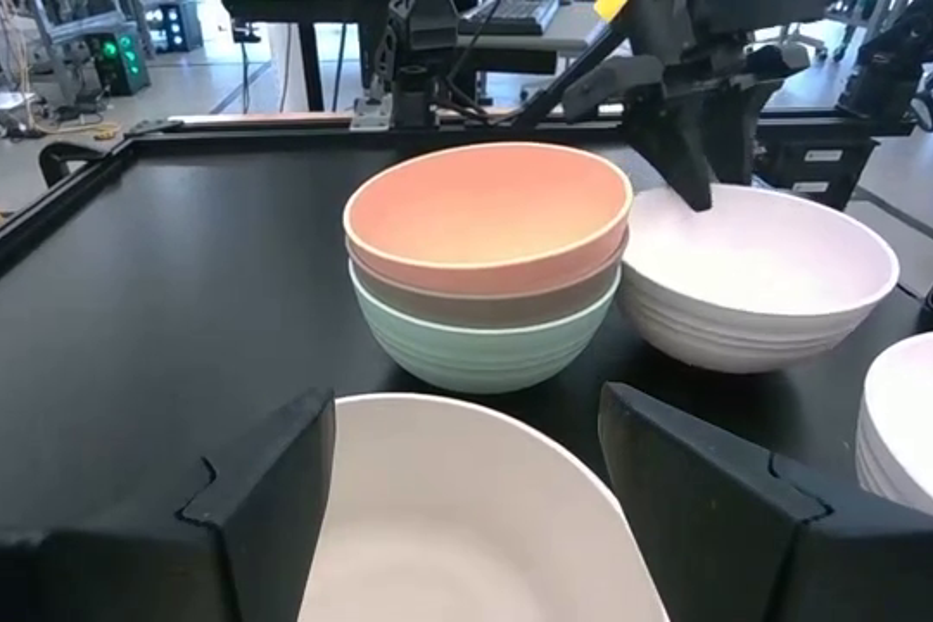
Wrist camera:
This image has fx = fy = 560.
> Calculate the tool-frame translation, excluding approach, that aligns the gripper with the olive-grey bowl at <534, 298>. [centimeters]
Right 4.3 centimeters, down 2.6 centimeters.
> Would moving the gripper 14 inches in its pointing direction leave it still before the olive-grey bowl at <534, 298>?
No.
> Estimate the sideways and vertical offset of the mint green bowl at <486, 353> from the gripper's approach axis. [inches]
Right 0.9 inches, down 2.3 inches.
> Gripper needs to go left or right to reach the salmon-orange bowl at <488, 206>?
Right.
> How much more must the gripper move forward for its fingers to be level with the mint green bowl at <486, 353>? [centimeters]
About 16.2 centimeters.
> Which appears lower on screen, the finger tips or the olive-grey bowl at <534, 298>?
The finger tips.
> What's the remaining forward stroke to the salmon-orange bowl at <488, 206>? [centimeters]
About 28.9 centimeters.
